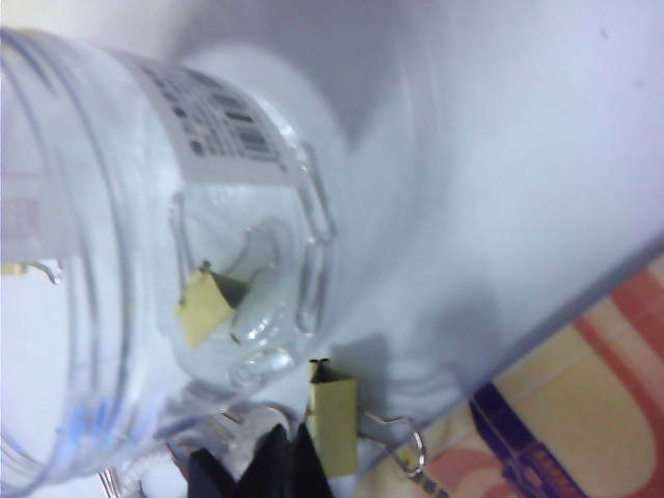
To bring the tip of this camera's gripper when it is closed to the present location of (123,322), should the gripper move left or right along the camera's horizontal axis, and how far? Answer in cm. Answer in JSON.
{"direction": "left", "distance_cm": 2.6}

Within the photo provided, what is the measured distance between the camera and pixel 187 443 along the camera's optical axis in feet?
0.526

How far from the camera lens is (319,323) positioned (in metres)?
0.132

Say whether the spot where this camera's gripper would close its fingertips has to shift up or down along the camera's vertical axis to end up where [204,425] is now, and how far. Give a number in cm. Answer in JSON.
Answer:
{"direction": "down", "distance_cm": 2.2}

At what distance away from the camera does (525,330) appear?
10.1 cm

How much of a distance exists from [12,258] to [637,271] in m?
0.171

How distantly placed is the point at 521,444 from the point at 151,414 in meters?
0.076

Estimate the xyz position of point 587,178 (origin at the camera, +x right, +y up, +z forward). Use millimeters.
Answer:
(49, 13, 92)

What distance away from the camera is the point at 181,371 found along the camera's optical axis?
0.166m

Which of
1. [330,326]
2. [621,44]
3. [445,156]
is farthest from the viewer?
[330,326]

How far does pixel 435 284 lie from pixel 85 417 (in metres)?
0.076

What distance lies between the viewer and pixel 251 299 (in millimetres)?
140

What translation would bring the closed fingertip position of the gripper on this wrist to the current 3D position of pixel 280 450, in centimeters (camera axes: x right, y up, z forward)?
(-0.2, 0.0, -0.9)

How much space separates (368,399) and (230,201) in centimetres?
7.1

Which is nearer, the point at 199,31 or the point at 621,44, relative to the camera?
the point at 621,44

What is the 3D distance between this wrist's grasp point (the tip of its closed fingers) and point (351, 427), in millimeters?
31

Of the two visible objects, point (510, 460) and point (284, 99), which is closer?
point (510, 460)

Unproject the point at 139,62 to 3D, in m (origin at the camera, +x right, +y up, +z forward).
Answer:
(-0.043, 0.040, 0.102)

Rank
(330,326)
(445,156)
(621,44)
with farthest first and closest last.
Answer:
1. (330,326)
2. (445,156)
3. (621,44)

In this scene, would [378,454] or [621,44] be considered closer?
[621,44]

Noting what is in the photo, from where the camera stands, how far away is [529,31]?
95 mm

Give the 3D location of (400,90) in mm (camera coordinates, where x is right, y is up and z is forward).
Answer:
(15, 37, 112)

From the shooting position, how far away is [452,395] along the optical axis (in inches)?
4.37

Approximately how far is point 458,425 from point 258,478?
50 millimetres

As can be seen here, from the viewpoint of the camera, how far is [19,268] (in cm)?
22.7

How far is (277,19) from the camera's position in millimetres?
130

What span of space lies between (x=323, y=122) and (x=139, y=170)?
0.056 m
